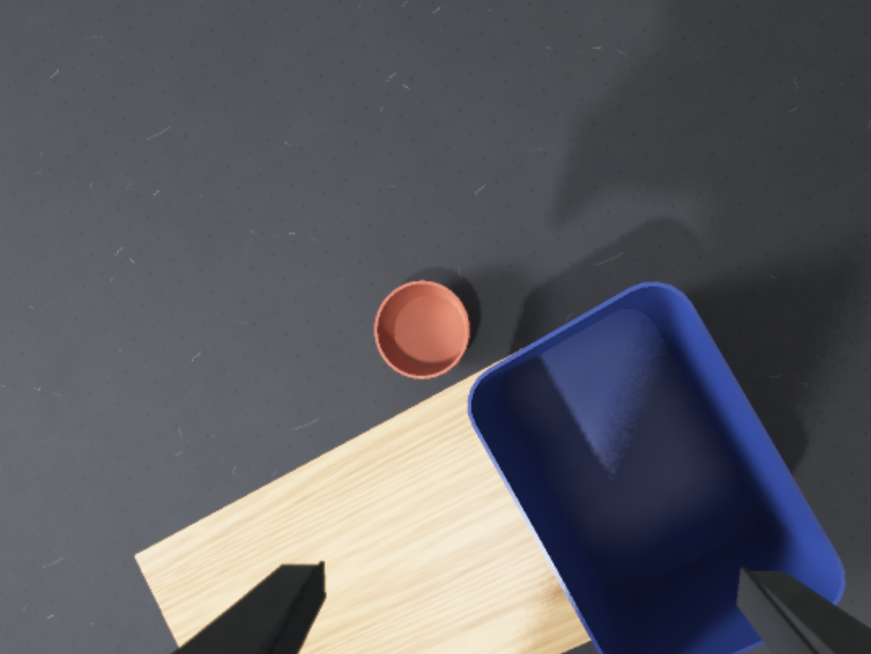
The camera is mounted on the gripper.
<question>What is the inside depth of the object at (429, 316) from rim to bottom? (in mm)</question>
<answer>22</answer>
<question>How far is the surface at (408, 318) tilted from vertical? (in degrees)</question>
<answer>89</answer>
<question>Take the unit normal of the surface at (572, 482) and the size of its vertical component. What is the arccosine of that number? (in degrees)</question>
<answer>0</answer>
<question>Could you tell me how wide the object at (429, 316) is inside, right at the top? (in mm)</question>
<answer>64</answer>
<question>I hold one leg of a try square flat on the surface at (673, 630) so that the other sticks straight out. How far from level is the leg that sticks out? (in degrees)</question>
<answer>0</answer>
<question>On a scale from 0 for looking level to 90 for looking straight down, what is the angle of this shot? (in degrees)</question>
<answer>76</answer>
